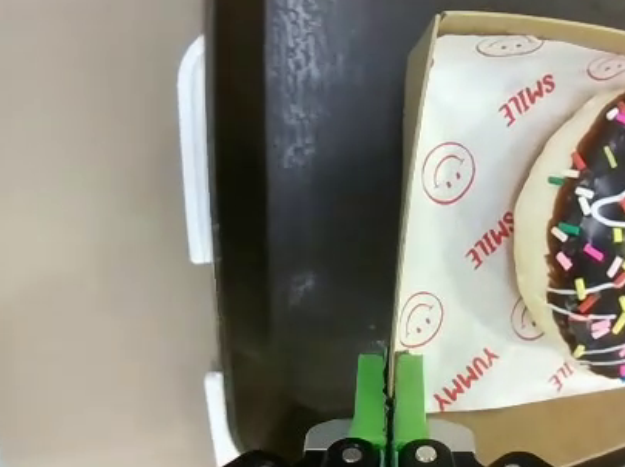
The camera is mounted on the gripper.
How much distance separates the camera from the surface at <56, 255> in centimeters? Digits only.
45.5
Ranking the surface at <145, 392> and the surface at <443, 0> by distance from the camera, which comes out farther?
surface at <145, 392>
What distance separates the surface at <31, 379> from the camera in centimeters? Digits only.
48.5
Estimate depth: the surface at <50, 53>. [centimeters] Digits only.
41.2
How far does the surface at <209, 333> lie from the point of view of this shot in centimeters? Digits only.
47.2
How far is the surface at <202, 290> from me, looking through this camera in centimeters? Digits only.
46.2
The surface at <443, 0> and the surface at <31, 379>: distance in centimeters? Digits only.
48.5
